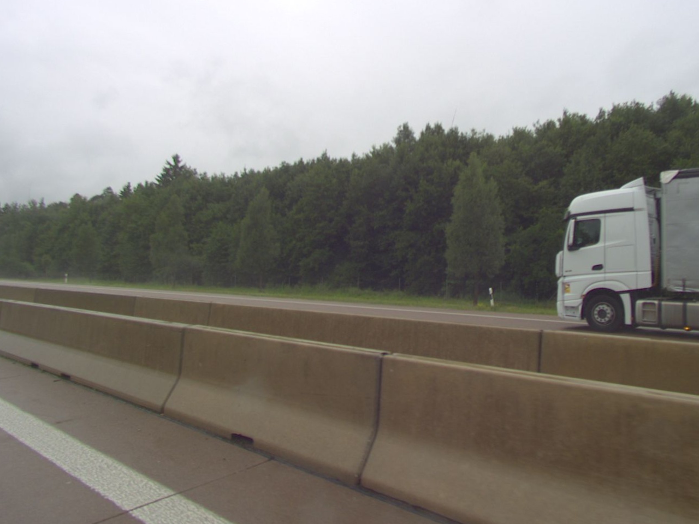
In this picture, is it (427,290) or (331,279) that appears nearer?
(427,290)

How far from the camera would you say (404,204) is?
55536mm

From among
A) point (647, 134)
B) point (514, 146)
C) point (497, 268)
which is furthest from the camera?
point (514, 146)

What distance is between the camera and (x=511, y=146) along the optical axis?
179 feet

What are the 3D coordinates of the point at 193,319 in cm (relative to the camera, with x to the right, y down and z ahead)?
(-270, 96, 969)

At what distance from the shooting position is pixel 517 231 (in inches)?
1633

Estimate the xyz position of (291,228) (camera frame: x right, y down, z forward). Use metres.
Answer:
(-6.98, -3.98, 66.57)

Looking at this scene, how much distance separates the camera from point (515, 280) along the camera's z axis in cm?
4237

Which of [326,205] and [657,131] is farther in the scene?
[326,205]

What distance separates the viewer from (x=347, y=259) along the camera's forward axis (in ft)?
194

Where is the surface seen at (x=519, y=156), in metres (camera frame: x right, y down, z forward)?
(16.27, -9.81, 51.03)

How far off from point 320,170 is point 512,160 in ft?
103

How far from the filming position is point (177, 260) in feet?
221

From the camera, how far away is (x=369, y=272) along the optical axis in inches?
2340

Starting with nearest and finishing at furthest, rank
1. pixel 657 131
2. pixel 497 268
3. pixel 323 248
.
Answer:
pixel 497 268 → pixel 657 131 → pixel 323 248

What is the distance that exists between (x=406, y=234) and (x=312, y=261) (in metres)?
11.9

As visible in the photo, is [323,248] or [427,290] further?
[323,248]

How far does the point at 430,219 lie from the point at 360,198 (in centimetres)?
1012

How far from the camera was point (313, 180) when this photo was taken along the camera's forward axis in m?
74.9

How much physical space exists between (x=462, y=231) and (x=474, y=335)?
77.5ft

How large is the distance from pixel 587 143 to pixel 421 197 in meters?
15.8

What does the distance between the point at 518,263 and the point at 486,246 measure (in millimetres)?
6997

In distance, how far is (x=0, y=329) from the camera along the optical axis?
9.52 m
